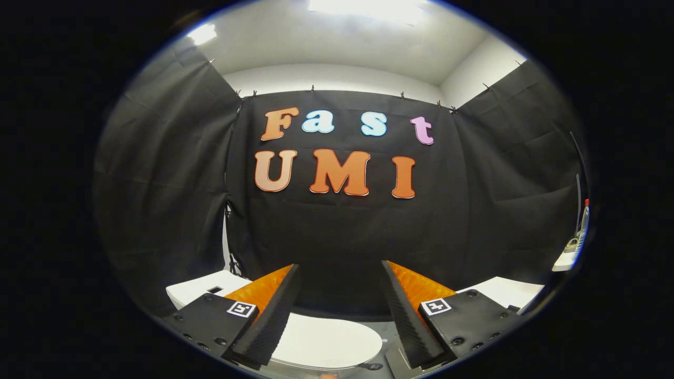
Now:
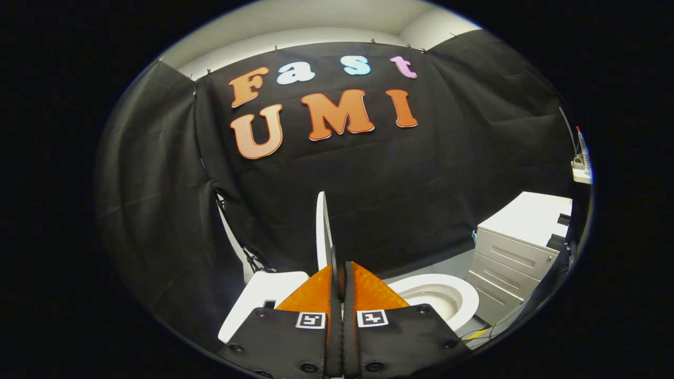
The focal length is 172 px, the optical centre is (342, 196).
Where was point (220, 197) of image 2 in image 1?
[228, 208]
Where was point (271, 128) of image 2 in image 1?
[284, 170]
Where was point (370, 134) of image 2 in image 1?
[363, 198]
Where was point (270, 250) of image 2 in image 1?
[252, 264]
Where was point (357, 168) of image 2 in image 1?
[340, 224]
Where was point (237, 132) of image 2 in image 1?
[258, 163]
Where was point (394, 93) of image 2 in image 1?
[400, 160]
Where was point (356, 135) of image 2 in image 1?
[350, 197]
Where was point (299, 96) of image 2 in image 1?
[314, 147]
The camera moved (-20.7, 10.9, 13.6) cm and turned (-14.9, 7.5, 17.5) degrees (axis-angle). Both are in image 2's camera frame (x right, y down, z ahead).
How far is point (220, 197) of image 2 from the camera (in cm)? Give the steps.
Match in image 1: (228, 208)
Lens distortion: too large to triangulate
Estimated depth ≈ 87.2 cm
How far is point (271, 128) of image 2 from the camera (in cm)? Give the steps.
Match in image 1: (284, 170)
Lens distortion: too large to triangulate
Estimated depth ≈ 81.0 cm
